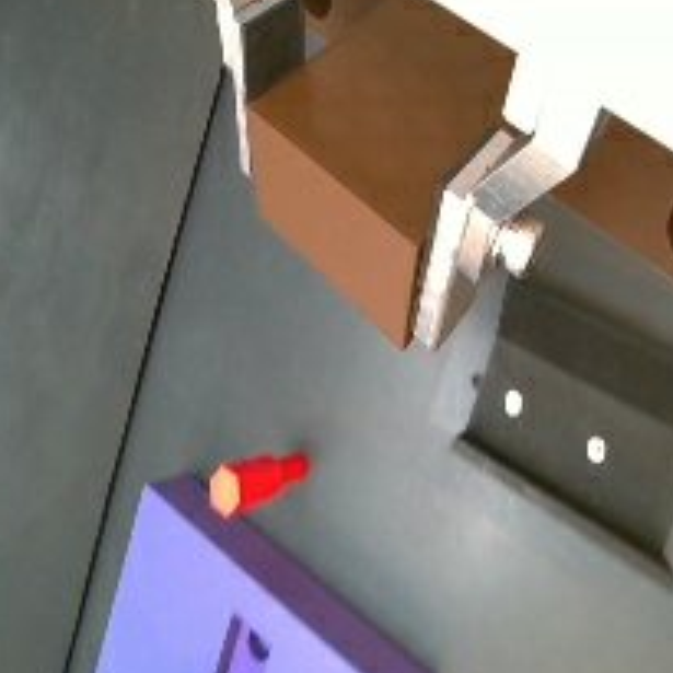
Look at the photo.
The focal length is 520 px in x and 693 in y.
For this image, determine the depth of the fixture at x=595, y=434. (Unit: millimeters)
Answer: approx. 316 millimeters
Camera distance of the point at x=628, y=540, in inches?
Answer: approx. 11.2 inches
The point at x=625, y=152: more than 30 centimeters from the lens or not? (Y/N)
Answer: N
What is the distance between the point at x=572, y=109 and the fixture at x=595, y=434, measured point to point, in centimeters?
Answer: approx. 26.1 centimeters
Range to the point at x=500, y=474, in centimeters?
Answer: approx. 29.5 centimeters
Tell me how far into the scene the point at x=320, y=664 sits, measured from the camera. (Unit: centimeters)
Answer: approx. 32.8 centimeters
